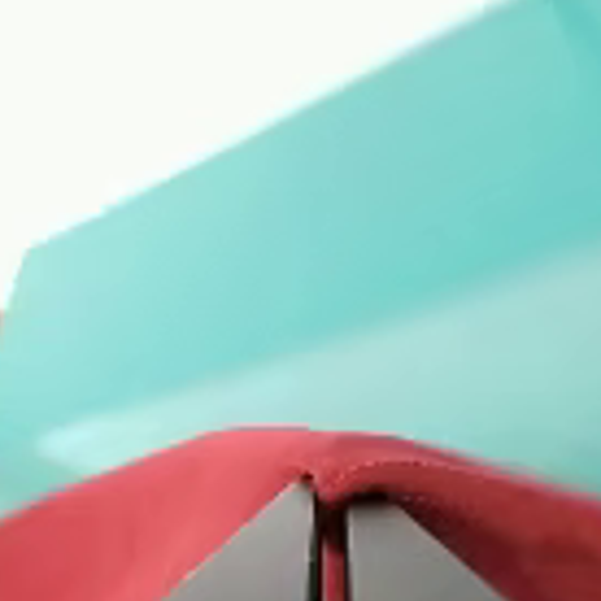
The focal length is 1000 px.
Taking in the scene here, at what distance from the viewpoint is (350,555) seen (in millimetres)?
161

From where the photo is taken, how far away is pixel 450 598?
0.452 feet

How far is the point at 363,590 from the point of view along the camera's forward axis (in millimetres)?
149

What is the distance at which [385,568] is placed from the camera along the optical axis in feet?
0.49
